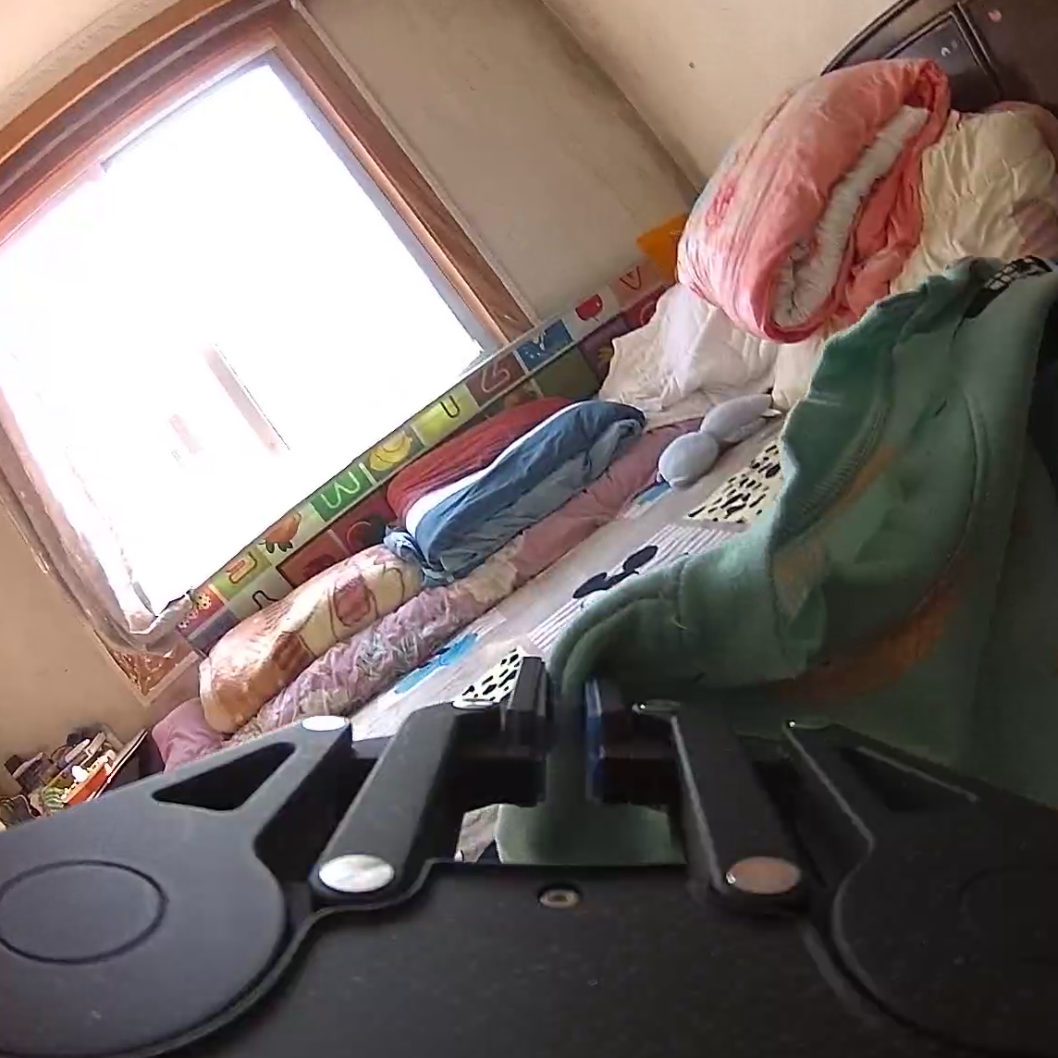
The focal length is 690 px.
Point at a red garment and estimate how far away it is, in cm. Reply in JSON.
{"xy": [407, 486], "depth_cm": 174.6}
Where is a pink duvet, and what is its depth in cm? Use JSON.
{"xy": [807, 215], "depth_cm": 101.3}
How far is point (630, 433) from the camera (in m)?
1.52
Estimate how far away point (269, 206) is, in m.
1.84
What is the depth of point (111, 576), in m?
1.54
